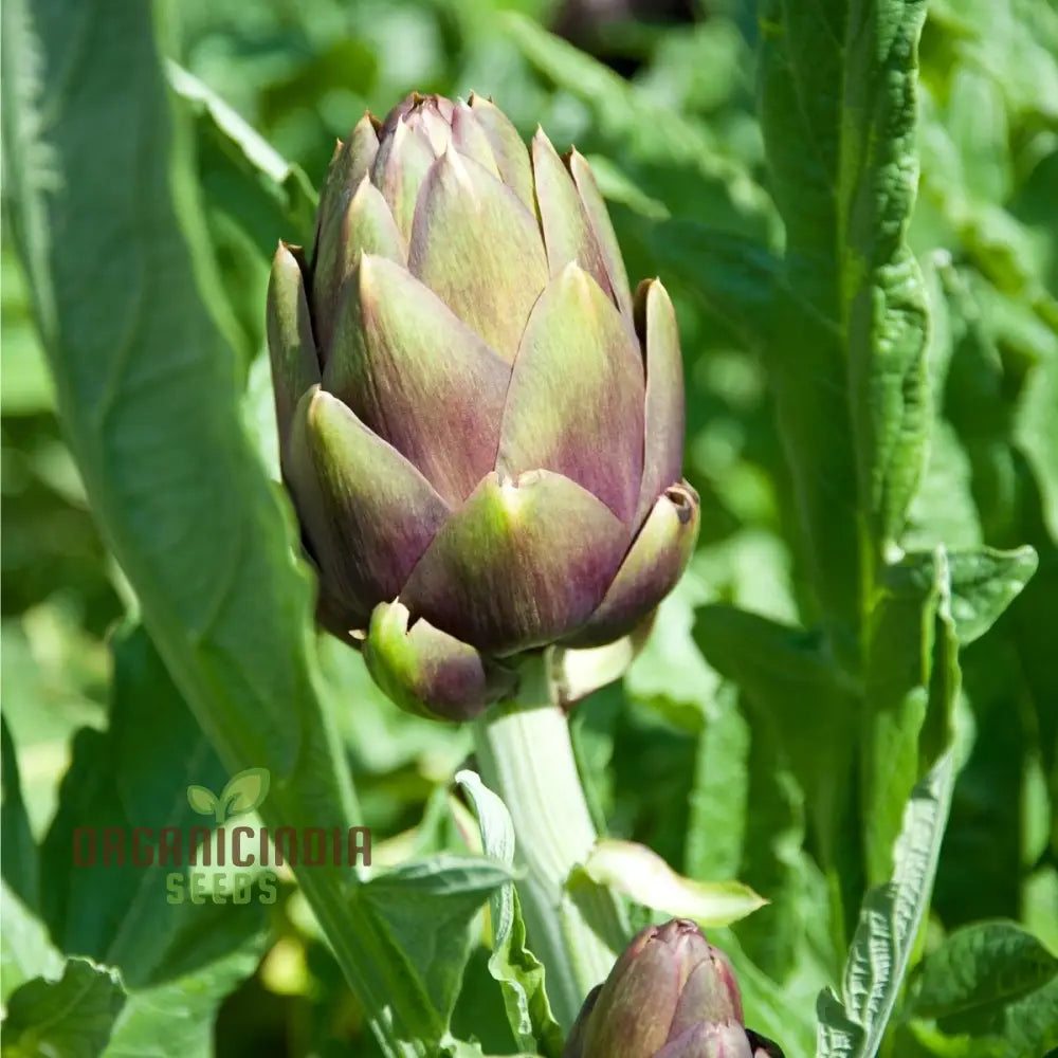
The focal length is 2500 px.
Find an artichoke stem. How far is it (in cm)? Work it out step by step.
Location: (550, 841)
Opposite edges: (522, 667), (569, 1028)
Span in pixels = √((569 - 522)² + (1028 - 667)²) = 364 px
Actual span ≈ 6.8 cm
Distance from the camera = focal length × actual span / span in pixels = 2500 × 6.8 / 364 = 46.7 cm
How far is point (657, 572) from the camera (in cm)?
44.0
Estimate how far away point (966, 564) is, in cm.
49.1
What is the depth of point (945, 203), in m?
0.651
